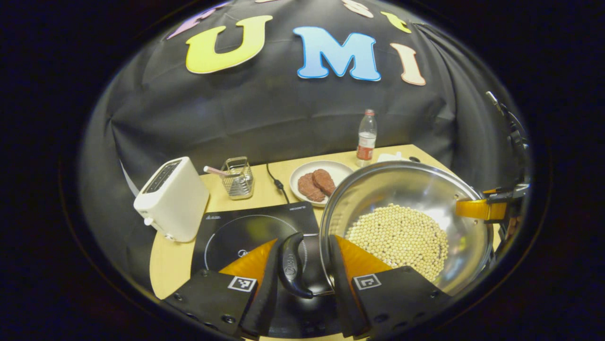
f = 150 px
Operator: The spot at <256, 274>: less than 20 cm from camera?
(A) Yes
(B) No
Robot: A
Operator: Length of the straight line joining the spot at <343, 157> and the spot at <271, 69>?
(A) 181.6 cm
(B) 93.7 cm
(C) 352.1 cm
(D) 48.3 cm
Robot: D
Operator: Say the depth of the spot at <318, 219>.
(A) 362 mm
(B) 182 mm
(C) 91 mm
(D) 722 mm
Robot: A
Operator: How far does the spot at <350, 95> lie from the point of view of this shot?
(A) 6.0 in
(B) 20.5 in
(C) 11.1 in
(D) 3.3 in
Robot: B
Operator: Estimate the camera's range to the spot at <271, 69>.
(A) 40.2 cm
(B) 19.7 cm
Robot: A
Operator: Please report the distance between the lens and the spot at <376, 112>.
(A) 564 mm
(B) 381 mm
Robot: A
